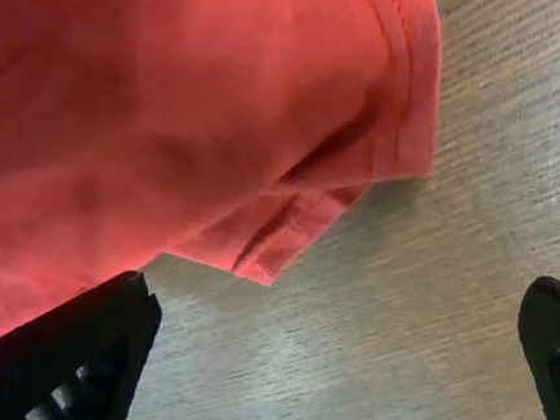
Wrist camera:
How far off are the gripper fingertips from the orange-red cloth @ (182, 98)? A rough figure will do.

3 inches.

